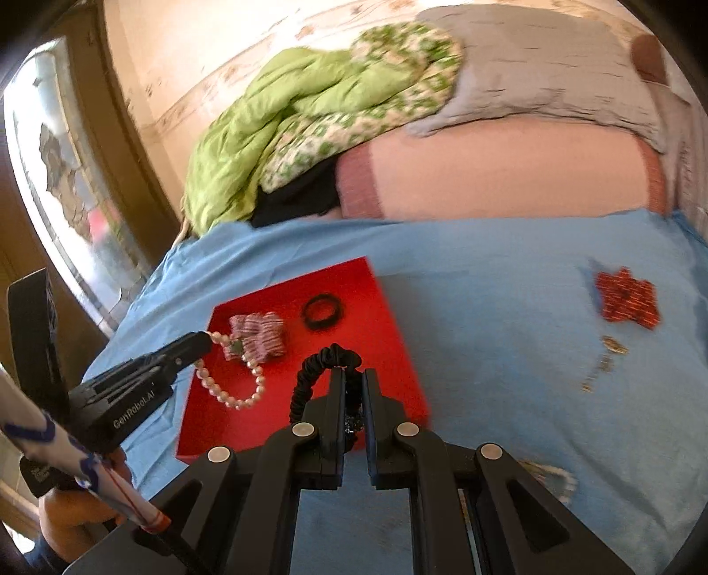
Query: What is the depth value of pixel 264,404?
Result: 26.1 cm
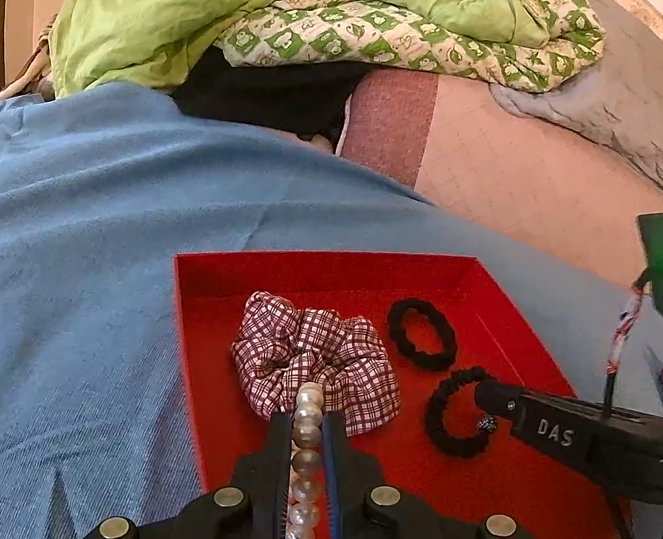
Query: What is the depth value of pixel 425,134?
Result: 45.8 cm
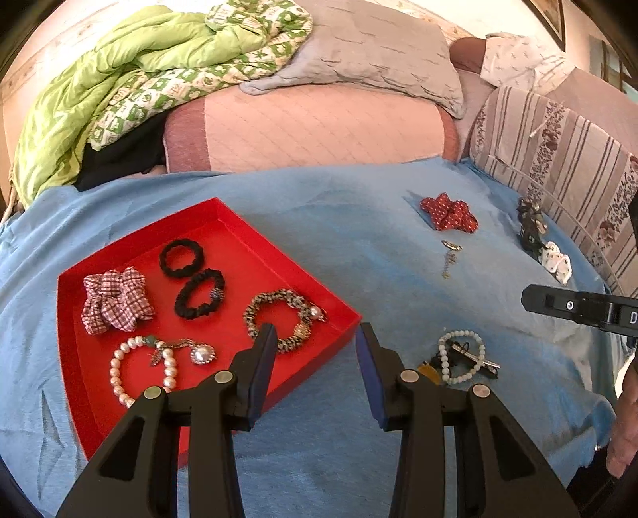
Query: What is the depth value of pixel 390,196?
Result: 40.0 cm
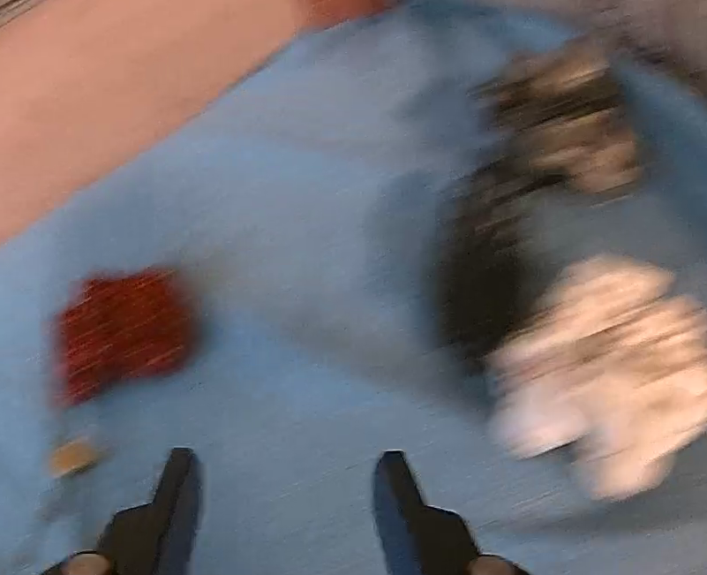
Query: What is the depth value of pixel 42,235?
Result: 42.4 cm
